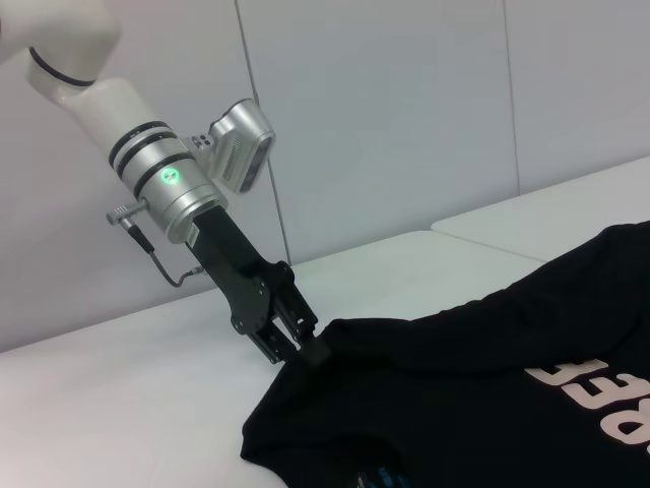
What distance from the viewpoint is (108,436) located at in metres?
0.461

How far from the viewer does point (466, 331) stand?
1.651 feet

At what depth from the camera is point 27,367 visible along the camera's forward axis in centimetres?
62.4

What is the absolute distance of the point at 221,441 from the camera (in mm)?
427

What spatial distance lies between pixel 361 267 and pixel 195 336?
0.219m

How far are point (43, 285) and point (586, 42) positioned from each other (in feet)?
2.706

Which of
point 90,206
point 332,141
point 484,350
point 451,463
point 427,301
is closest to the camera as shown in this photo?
point 451,463

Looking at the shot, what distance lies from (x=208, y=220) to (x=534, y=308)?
0.931ft

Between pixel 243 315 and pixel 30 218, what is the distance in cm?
33.3

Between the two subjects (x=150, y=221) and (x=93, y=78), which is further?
(x=150, y=221)

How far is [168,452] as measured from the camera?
42.6cm

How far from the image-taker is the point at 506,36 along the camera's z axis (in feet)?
2.887

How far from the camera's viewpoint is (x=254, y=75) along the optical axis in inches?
29.59

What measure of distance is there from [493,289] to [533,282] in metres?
0.040

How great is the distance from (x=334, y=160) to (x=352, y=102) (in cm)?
7.9

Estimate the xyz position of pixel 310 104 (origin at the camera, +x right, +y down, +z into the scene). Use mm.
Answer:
(-27, -181, 787)

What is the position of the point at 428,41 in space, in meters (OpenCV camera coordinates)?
(0.130, -0.275, 0.834)

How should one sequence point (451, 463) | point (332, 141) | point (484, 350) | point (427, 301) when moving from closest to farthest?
point (451, 463), point (484, 350), point (427, 301), point (332, 141)

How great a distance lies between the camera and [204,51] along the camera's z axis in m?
0.724

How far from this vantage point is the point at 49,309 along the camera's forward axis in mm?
707

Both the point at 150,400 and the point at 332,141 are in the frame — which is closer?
the point at 150,400

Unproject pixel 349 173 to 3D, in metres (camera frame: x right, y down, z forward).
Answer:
(0.025, -0.098, 0.830)

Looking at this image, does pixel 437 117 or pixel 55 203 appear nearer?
pixel 55 203
